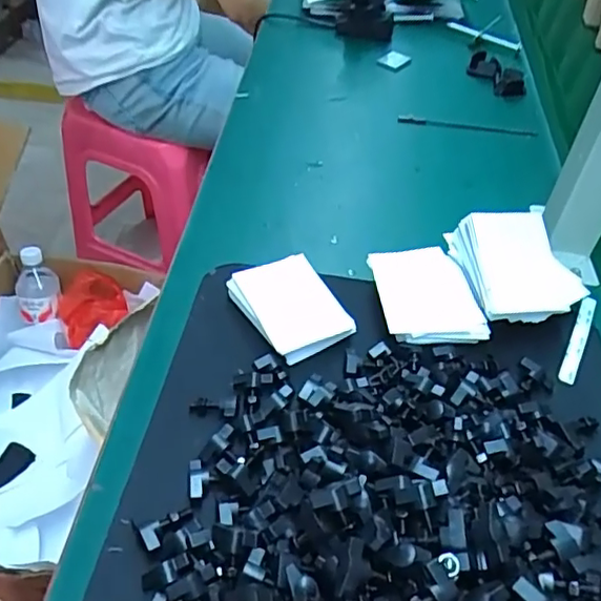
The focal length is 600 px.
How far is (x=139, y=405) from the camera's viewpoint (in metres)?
0.390

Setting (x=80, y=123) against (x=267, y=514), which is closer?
(x=267, y=514)

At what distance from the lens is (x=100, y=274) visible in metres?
0.974

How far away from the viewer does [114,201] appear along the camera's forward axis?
140.7 cm

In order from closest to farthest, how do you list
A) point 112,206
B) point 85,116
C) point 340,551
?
point 340,551 < point 85,116 < point 112,206

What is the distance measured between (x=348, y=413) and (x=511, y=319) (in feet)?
0.522

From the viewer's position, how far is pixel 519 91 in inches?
27.80

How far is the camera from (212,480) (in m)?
0.352

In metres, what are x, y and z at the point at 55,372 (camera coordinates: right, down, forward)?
(-0.376, 0.110, 0.921)

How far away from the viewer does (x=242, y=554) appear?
0.304m

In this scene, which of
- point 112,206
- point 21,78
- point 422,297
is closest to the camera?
point 422,297

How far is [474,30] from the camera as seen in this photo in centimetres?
78.5

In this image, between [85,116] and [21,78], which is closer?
[85,116]

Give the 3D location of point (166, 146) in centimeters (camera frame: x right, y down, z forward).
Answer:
(-23.5, -27.0, 105.9)

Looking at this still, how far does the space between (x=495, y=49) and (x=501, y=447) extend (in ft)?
1.920

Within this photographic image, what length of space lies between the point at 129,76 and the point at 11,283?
389 millimetres

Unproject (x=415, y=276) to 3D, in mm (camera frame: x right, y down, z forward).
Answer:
(91, -19, 482)

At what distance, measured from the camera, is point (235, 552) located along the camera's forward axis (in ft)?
0.999

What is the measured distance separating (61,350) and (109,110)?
0.416 m

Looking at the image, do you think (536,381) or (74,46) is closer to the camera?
(536,381)

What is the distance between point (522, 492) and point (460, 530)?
59 mm

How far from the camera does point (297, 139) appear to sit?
60.5cm

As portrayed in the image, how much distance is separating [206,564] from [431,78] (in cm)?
62.0
